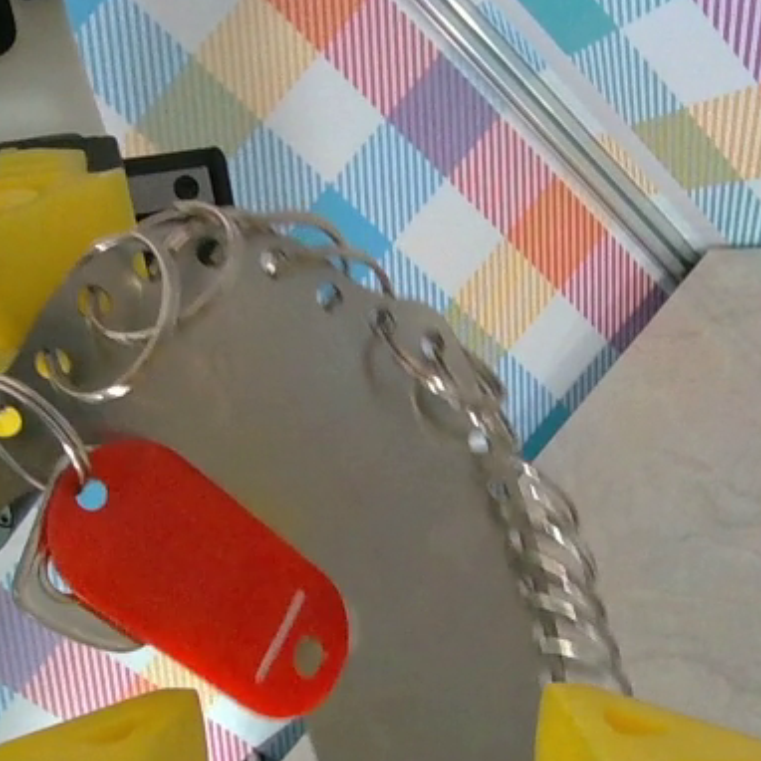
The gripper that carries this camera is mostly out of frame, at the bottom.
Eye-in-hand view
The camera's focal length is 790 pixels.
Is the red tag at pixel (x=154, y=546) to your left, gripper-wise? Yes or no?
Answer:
Yes
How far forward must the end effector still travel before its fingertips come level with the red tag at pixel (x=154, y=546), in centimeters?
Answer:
2.1 cm
